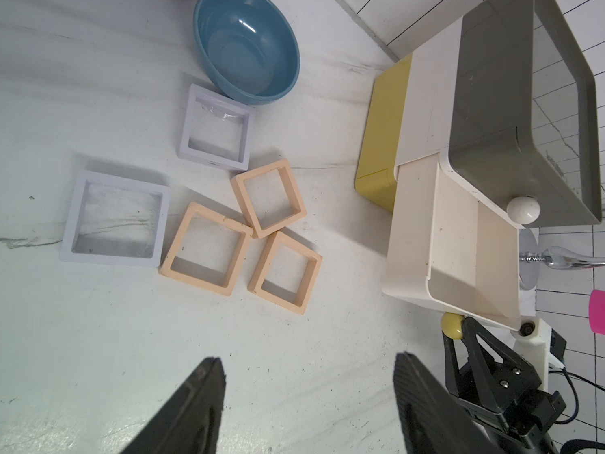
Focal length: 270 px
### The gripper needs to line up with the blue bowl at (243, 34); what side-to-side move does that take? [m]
0.066 m left

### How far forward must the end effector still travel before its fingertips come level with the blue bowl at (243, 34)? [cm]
31.0 cm

